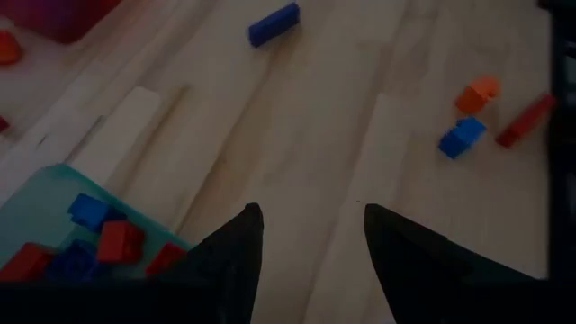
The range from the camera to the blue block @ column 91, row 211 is 25 centimeters.
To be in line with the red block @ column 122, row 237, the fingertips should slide 15 centimeters to the left.
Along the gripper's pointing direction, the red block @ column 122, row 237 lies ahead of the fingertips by 11 centimeters.
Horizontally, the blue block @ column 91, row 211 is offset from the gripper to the left.
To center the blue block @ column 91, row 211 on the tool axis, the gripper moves 18 centimeters to the left and 7 centimeters down.
